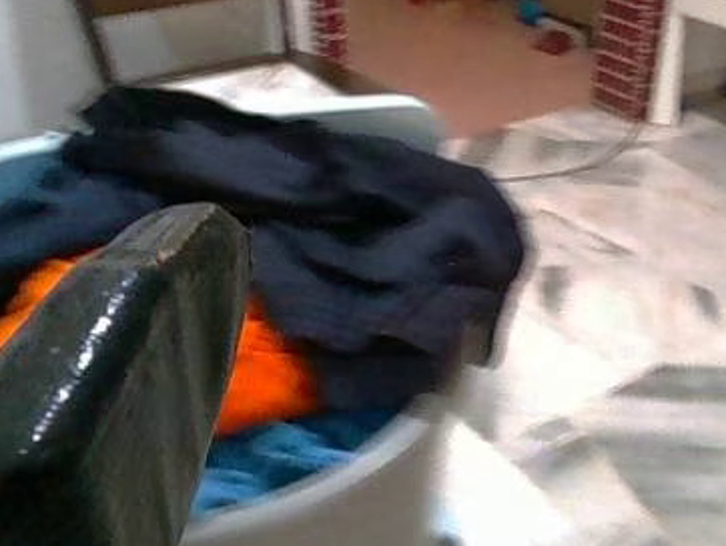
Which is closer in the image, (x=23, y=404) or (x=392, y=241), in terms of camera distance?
(x=23, y=404)

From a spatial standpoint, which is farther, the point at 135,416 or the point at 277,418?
the point at 277,418

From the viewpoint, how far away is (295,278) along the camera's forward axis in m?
0.51

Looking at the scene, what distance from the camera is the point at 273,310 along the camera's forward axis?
1.601 ft

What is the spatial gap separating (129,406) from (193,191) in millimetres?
477

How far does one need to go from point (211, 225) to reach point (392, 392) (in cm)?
37.6

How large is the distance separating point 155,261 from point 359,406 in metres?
0.40

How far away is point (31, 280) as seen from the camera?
47.5cm

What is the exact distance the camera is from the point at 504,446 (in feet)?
3.96

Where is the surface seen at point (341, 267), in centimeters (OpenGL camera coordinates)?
(-1.2, 0.3, -50.8)

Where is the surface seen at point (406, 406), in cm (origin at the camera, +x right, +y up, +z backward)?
(2.4, -7.5, -46.1)

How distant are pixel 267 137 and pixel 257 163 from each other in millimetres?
27

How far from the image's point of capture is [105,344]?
6.9cm

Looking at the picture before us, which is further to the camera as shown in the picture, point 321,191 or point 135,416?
point 321,191

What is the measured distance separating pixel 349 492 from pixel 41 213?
0.827 feet

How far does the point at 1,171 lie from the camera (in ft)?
2.11

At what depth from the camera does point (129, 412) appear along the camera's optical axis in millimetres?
69

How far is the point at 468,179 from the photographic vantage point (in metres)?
0.64

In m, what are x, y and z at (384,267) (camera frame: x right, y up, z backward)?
(0.013, 0.003, -0.498)

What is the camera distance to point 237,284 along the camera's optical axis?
102 mm

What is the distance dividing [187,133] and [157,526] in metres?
0.52
